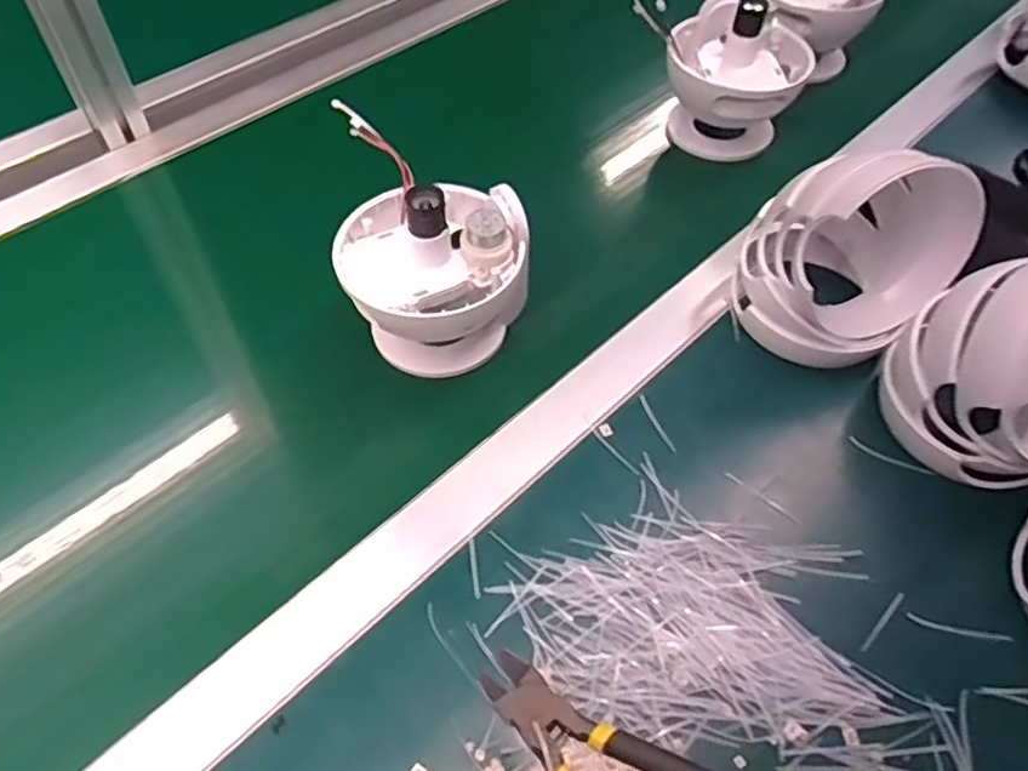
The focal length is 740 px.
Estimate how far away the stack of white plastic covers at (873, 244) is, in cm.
47.4
